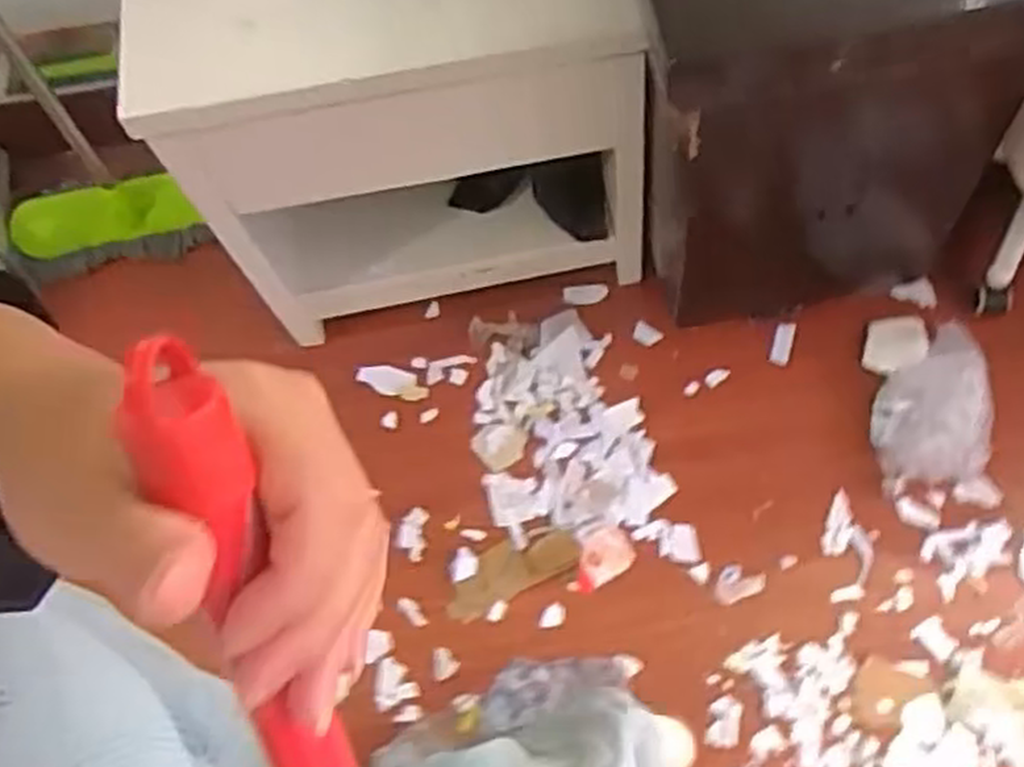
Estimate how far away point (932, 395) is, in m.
1.288
